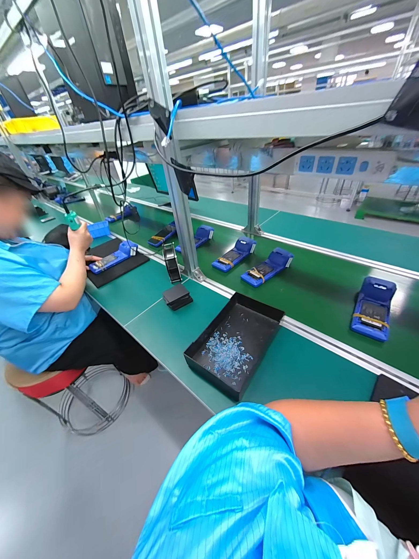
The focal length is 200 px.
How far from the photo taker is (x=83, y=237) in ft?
2.559

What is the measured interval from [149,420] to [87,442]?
1.045 feet

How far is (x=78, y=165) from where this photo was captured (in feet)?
7.045

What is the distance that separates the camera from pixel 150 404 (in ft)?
3.892

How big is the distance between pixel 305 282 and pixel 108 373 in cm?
133.5

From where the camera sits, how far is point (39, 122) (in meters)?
1.449

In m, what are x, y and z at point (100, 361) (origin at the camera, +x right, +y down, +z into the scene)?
(-0.540, 0.408, 1.002)

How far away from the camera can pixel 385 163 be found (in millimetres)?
392

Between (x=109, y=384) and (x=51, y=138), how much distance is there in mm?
1737

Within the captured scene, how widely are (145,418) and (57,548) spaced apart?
20.12 inches

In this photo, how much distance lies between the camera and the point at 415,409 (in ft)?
0.747

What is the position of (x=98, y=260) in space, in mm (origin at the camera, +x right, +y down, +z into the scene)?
(-504, -86, 920)

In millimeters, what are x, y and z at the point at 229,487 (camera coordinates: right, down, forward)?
(19, 202, 197)

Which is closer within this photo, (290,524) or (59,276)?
(290,524)

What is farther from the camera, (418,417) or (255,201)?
(255,201)

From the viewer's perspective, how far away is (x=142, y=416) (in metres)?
1.158

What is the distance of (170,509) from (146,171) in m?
1.720

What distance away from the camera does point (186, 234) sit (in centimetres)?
68.3

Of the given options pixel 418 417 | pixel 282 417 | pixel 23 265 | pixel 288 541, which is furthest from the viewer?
pixel 23 265

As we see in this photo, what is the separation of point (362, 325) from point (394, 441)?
393mm

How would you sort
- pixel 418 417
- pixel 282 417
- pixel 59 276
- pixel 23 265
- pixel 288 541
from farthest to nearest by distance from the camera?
pixel 59 276 > pixel 23 265 > pixel 282 417 > pixel 418 417 > pixel 288 541

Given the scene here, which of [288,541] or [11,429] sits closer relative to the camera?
[288,541]

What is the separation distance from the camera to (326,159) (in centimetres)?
45.0
